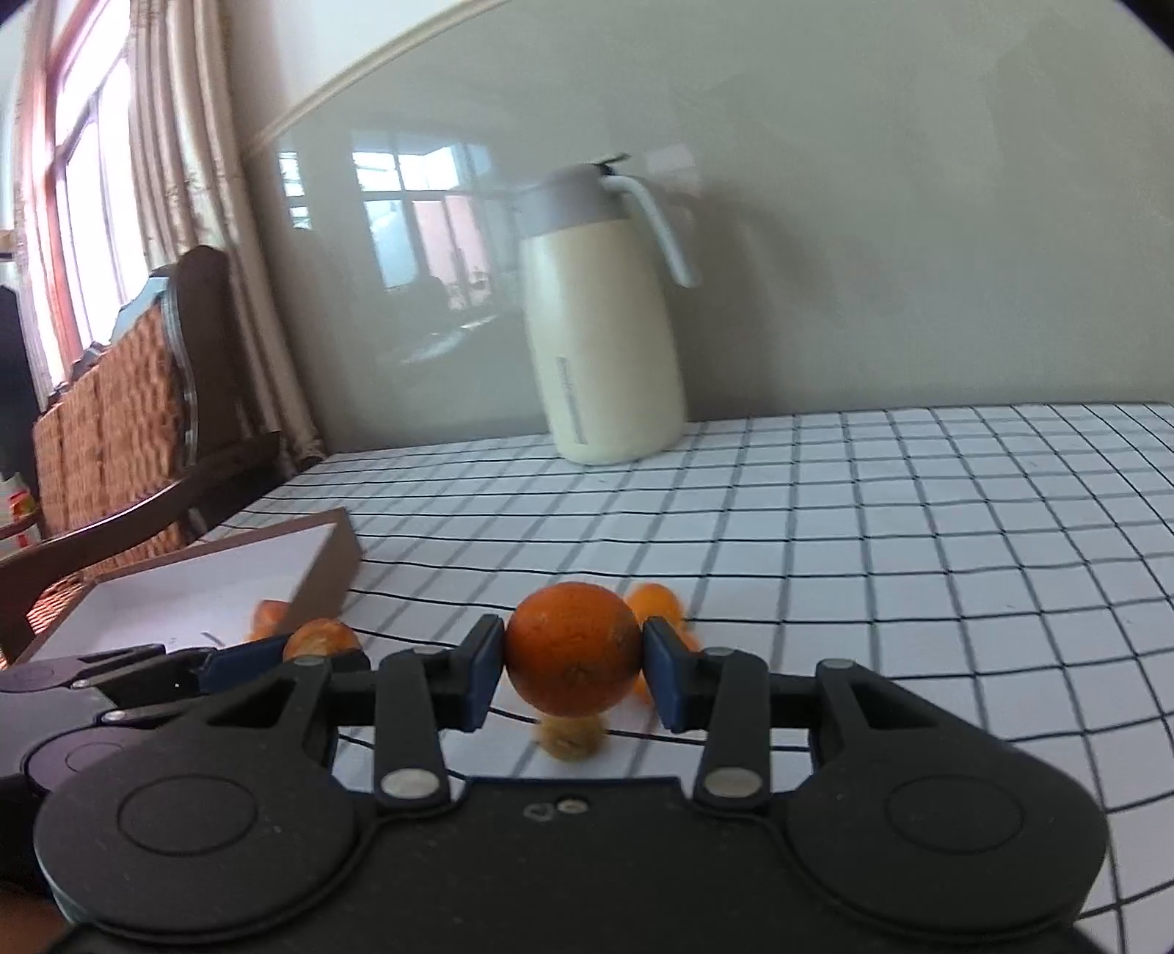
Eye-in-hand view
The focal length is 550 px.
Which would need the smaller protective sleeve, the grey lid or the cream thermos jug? The grey lid.
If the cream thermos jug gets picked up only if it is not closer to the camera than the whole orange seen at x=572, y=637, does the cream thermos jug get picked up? Yes.
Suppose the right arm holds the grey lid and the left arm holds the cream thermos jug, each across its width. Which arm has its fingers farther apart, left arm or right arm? Left arm.
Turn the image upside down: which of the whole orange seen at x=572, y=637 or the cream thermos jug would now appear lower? The cream thermos jug.
